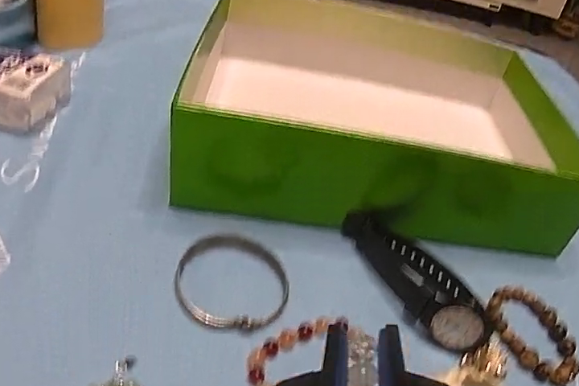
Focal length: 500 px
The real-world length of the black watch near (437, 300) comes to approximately 105 millimetres.
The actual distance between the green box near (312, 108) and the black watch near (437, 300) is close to 213 millimetres.
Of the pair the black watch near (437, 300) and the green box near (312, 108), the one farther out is the green box.
